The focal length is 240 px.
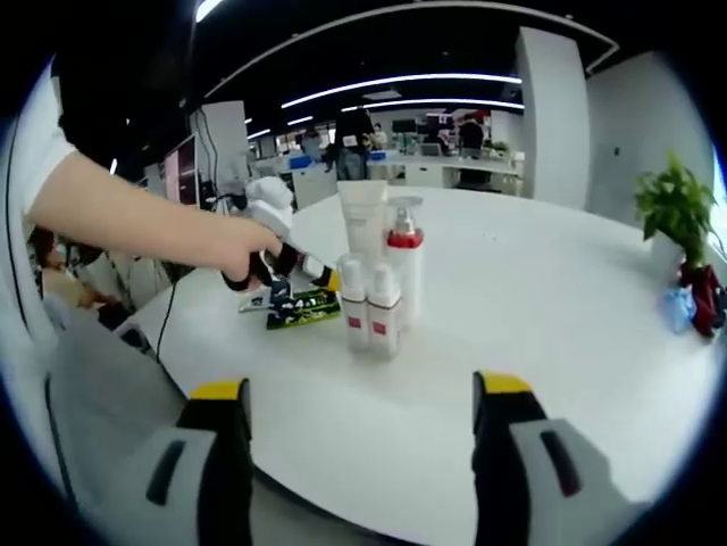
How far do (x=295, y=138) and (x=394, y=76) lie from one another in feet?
7.790

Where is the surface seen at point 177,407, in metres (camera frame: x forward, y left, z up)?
(0.199, 0.236, -0.175)

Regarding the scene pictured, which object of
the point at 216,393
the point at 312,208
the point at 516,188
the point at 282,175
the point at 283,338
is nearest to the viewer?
the point at 216,393

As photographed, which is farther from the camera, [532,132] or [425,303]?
[532,132]

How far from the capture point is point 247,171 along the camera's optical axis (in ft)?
11.501

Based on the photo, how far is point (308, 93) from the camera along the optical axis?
152.62 inches

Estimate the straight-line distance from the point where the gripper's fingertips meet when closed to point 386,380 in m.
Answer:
0.129

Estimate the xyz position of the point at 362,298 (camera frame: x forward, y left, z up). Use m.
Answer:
(0.234, -0.001, -0.027)

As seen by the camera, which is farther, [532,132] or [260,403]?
[532,132]

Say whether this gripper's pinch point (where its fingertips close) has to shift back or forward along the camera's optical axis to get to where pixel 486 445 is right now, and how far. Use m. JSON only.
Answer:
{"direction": "back", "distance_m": 0.069}

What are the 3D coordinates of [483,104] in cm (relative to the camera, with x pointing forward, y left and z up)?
(381.9, -271.4, 373.0)

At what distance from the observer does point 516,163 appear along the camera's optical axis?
361.5 centimetres

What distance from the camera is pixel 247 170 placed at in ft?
11.492

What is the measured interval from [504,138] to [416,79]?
2.289 m

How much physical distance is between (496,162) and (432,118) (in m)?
2.013

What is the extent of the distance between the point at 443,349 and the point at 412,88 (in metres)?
5.722

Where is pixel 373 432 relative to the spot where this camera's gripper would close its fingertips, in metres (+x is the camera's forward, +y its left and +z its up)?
(0.059, 0.000, -0.095)

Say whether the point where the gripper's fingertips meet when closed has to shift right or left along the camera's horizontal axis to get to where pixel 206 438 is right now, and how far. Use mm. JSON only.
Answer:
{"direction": "left", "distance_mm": 63}

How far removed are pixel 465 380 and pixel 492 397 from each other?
6.93 inches

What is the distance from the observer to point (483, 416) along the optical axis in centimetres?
6.9

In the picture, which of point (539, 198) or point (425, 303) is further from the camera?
point (539, 198)

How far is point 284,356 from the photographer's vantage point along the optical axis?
0.922 feet

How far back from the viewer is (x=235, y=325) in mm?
340

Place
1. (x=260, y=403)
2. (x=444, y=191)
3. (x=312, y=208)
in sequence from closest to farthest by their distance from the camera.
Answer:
(x=260, y=403), (x=312, y=208), (x=444, y=191)

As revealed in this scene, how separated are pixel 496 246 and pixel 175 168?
0.995 metres

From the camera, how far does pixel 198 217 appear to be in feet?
0.600

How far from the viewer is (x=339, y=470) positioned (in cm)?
15.4
